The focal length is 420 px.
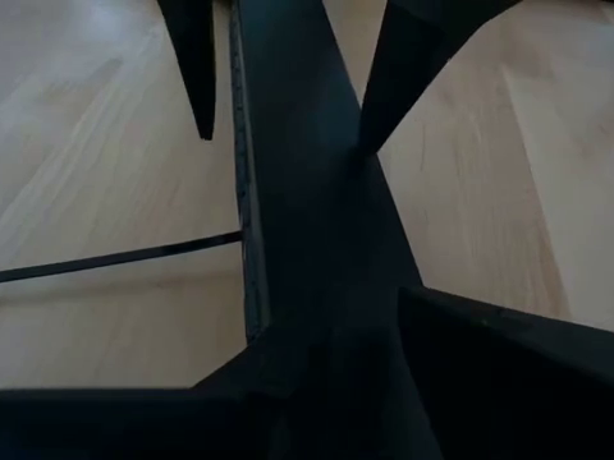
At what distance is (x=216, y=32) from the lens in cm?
30.1

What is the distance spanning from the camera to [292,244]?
0.117 metres

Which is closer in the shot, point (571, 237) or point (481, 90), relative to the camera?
point (571, 237)

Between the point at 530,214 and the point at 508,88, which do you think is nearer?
the point at 530,214

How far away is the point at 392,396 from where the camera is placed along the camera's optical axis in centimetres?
9.8

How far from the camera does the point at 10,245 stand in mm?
179

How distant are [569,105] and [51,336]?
1.117ft

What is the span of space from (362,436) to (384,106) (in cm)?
10.4

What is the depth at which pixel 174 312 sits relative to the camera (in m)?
0.167

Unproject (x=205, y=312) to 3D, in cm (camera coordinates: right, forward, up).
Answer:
(-4.0, 16.8, -3.3)

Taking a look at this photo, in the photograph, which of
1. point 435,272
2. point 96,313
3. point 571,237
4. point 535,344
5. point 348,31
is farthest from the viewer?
point 348,31

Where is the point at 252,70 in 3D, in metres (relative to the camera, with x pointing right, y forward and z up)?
(-0.021, 0.165, 0.063)

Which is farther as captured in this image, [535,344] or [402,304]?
[402,304]

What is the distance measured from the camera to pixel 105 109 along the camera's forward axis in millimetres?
239

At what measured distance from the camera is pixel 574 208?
0.223 m

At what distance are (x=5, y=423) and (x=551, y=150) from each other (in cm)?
29.2

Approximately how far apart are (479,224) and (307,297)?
13.7 centimetres

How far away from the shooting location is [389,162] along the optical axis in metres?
0.232

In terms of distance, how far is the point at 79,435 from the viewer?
1.40 inches

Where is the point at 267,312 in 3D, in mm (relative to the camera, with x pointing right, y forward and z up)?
(-9, 102, -20)

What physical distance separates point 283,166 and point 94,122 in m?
0.149

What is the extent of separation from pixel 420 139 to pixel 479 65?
4.47 inches

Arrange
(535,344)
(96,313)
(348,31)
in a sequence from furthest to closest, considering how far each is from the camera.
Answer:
(348,31), (96,313), (535,344)
